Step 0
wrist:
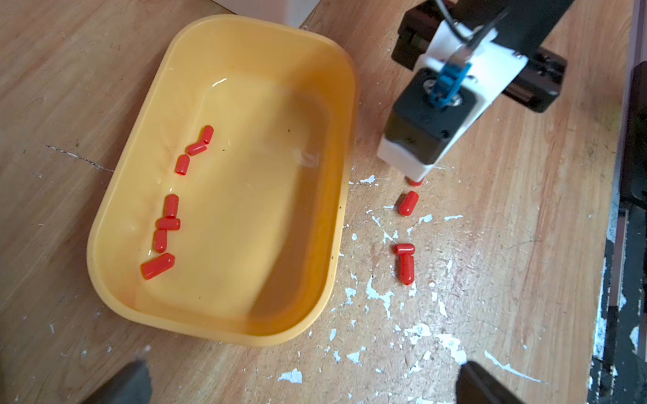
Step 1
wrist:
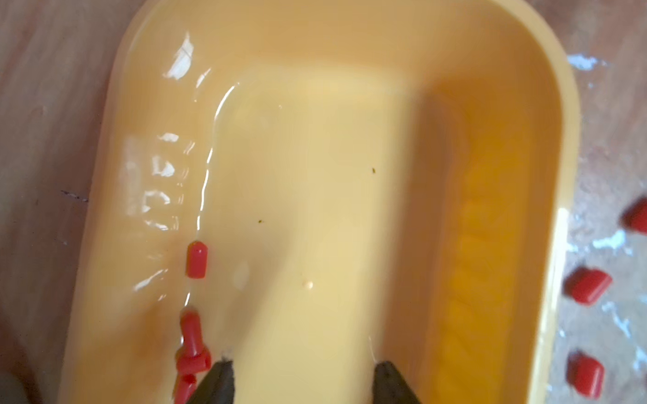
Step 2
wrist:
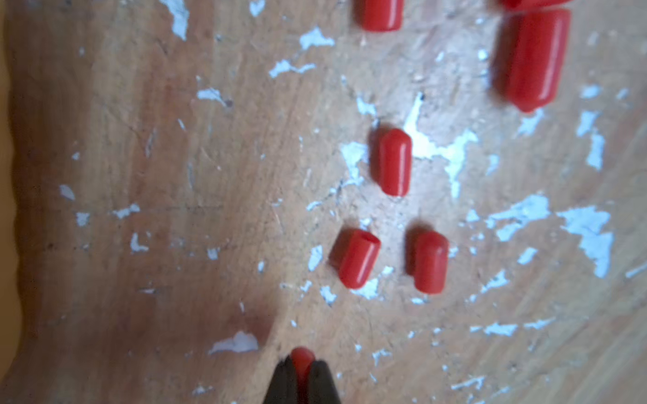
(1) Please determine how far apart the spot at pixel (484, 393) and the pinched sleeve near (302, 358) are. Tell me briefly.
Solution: I'd say 10.2 centimeters.
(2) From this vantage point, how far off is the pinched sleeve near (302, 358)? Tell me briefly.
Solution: Depth: 9.8 centimeters.
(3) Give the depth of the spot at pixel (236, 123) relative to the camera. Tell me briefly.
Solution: Looks like 8.7 centimeters.
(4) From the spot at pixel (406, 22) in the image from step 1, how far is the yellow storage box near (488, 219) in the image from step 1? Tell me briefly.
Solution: Roughly 8.9 centimeters.
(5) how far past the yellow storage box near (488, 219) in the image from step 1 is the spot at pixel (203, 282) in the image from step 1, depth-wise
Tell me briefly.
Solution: About 2.4 centimeters.
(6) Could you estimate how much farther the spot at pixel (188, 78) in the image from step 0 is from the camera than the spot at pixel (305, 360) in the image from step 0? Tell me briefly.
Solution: By about 3.7 centimeters.
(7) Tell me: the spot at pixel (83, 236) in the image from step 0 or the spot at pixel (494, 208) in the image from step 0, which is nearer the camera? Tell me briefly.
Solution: Should be the spot at pixel (83, 236) in the image from step 0.
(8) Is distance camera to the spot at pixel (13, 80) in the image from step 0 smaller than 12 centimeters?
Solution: nope
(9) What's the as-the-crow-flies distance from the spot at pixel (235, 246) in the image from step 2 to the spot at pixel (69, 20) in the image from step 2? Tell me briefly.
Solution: Around 7.1 centimeters.
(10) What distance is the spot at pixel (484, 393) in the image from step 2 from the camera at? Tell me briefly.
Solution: I'd say 15.0 centimeters.
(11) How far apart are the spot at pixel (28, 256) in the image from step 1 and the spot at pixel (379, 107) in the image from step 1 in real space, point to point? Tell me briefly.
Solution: Around 22.6 centimeters, point to point.
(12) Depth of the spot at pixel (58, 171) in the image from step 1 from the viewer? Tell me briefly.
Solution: Around 17.7 centimeters.
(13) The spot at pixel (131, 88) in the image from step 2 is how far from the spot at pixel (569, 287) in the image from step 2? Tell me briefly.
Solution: That's roughly 17.2 centimeters.
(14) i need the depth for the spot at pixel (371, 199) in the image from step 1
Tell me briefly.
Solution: Roughly 17.1 centimeters from the viewpoint.
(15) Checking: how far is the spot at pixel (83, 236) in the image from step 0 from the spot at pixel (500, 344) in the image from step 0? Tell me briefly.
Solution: My estimate is 36.7 centimeters.
